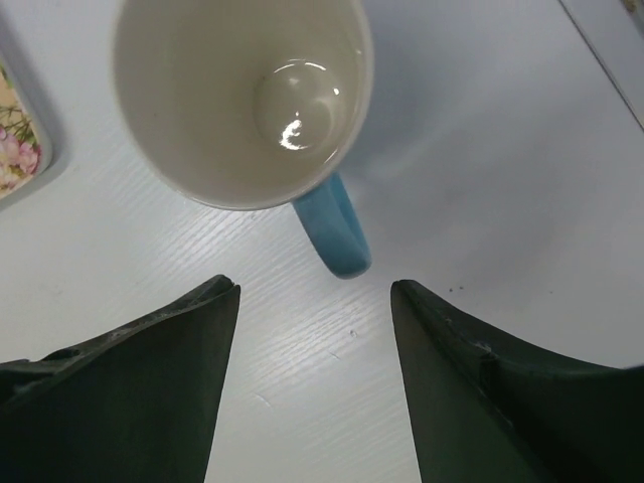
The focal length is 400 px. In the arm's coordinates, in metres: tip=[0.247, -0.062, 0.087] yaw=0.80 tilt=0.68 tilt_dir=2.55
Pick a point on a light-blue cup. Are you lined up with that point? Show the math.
Light-blue cup: at (245, 95)
Spot straight below the gripper: (335, 244)
Error right in the image ~ -0.043 m
Error up in the image ~ 0.078 m
Image right, in the arm's axes = (cos(yaw), sin(yaw)) = (cos(0.80), sin(0.80)) = (0.697, 0.717)
Image up, in the arm's axes = (-sin(yaw), cos(yaw)) = (-0.717, 0.697)
Move = error right * image right + error up * image up = -0.043 * (0.697, 0.717) + 0.078 * (-0.717, 0.697) = (-0.086, 0.024) m
Target = tip + move = (0.247, -0.062) + (-0.086, 0.024) = (0.161, -0.038) m
Length of the move = sqrt((-0.086)**2 + 0.024**2) = 0.089 m
Lined up (within 0.02 m)? 0.089 >= 0.02, so no
